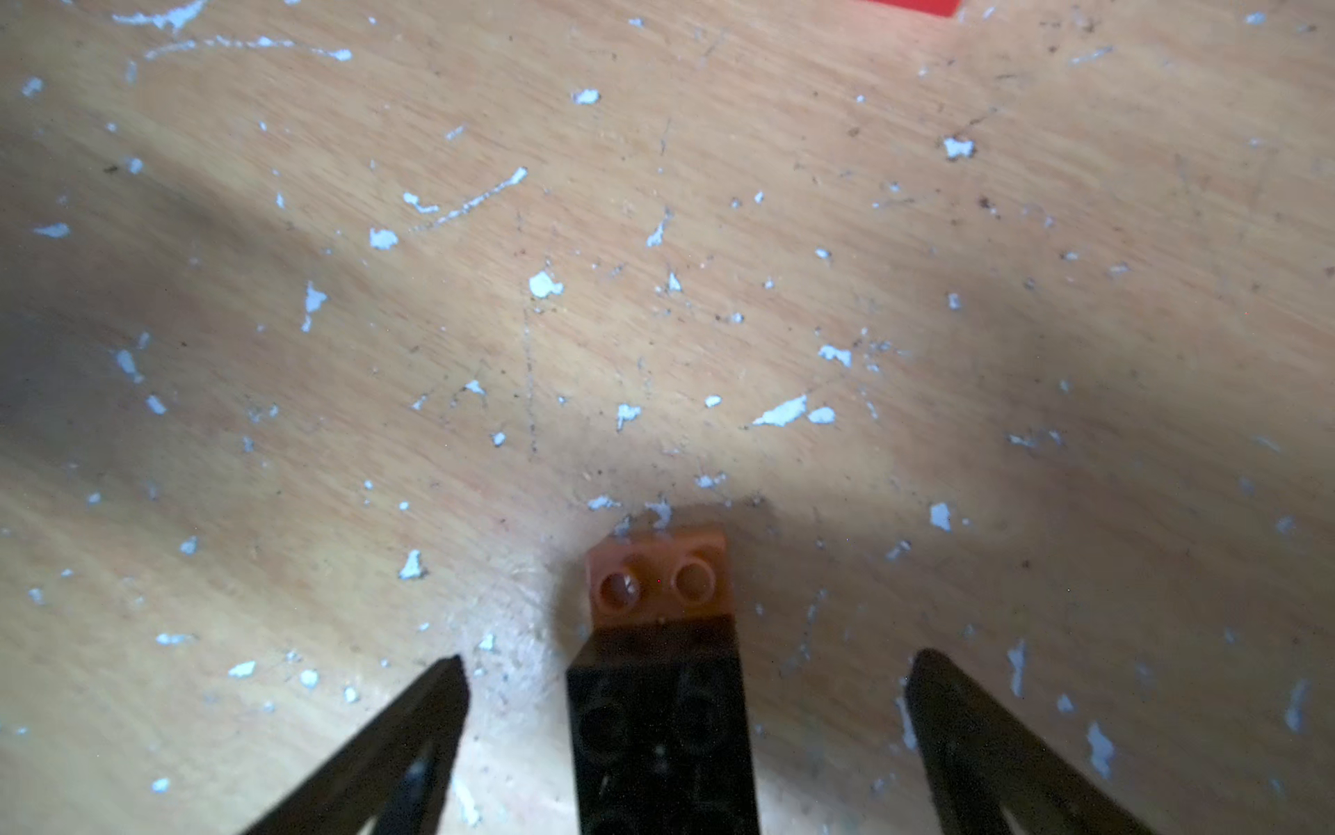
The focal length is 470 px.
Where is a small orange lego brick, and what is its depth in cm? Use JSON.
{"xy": [660, 578], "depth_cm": 10.6}
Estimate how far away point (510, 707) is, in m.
0.121
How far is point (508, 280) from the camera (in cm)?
13.1
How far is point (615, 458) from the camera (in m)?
0.125
